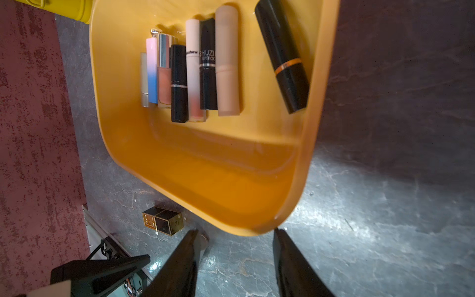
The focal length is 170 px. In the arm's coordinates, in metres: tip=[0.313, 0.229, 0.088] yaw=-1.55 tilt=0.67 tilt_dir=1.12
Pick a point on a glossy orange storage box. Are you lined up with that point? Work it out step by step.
Glossy orange storage box: at (231, 201)
Spot straight below the gripper: (245, 229)
Gap right in the image ≈ -0.027 m
Gap up in the image ≈ 0.000 m
Image right, in the arm's axes = (cos(yaw), sin(yaw)) = (cos(-1.55), sin(-1.55)) = (0.021, -1.000)
Image up, in the arm's axes = (-sin(yaw), cos(yaw)) = (1.000, 0.021)
Move = gap right × image right + gap up × image up = -0.027 × (0.021, -1.000) + 0.000 × (1.000, 0.021) = (-0.001, 0.027) m
Target = tip + move = (0.313, 0.229) + (-0.001, 0.027) = (0.312, 0.256) m
Length of the move = √((-0.001)² + 0.027²) = 0.027 m
Lined up (within 0.02 m)? 0.027 ≥ 0.02, so no
